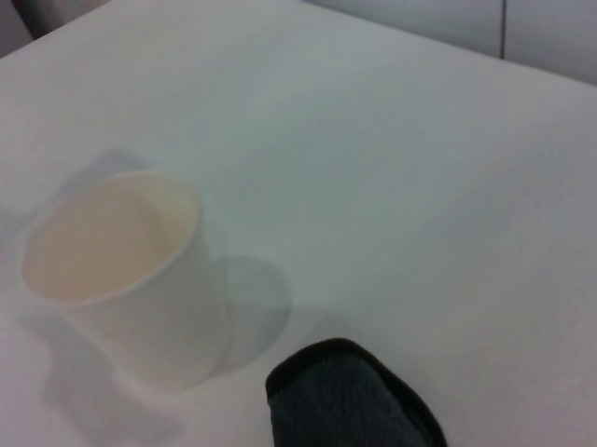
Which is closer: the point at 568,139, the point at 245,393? the point at 245,393
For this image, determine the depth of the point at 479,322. 10.4 inches
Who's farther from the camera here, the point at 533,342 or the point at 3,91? the point at 3,91
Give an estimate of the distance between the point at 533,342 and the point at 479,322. 0.9 inches
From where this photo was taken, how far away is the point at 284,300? 11.6 inches
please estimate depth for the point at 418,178 13.3 inches
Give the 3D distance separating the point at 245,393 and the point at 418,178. 6.4 inches
